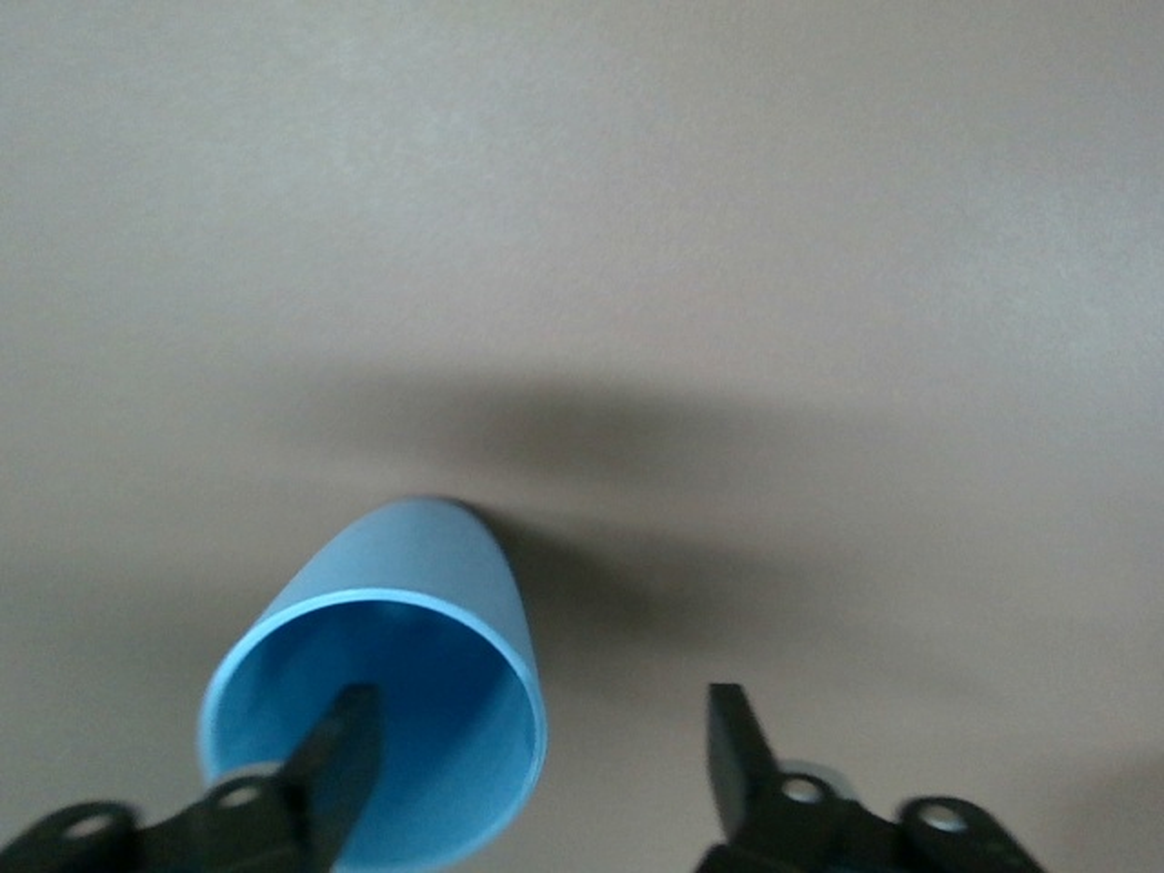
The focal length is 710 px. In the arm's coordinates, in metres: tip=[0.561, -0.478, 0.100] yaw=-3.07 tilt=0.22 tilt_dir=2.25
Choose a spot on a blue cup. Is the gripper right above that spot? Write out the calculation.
Blue cup: at (391, 664)
Spot straight below the gripper: (523, 540)
Gap right in the image ≈ -0.047 m
Gap up in the image ≈ -0.031 m
Image right, in the arm's axes = (cos(yaw), sin(yaw)) = (cos(-3.07), sin(-3.07)) = (-0.997, -0.072)
Image up, in the arm's axes = (-sin(yaw), cos(yaw)) = (0.072, -0.997)
Move = gap right × image right + gap up × image up = -0.047 × (-0.997, -0.072) + (-0.031) × (0.072, -0.997) = (0.045, 0.034) m
Goal = tip + move = (0.561, -0.478) + (0.045, 0.034) = (0.606, -0.444) m
Distance to move = √(0.045² + 0.034²) = 0.056 m
Lined up (within 0.02 m)? 0.056 ≥ 0.02, so no
